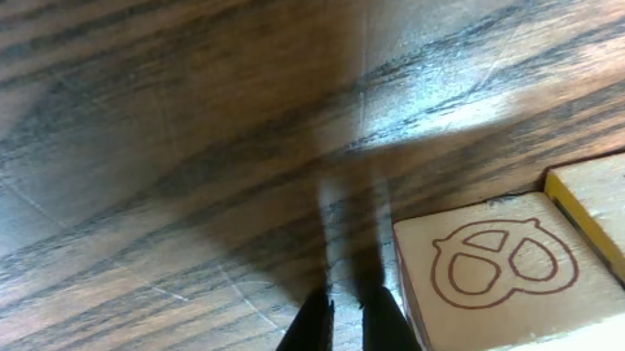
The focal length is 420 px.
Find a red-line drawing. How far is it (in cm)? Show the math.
Position in the image: (519, 232)
Edge pixels: (431, 275), (567, 246)
Apparent span = √((567 − 431)² + (275 − 246)²) = 139 px
True span ≈ 2.4 cm
Distance = focal length × true span ÷ apparent span = 420 × 2.4 ÷ 139 = 7.3 cm
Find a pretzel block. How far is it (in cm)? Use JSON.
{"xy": [528, 323], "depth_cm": 6.3}
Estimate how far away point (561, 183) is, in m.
0.076
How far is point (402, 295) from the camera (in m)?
0.094
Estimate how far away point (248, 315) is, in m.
0.095
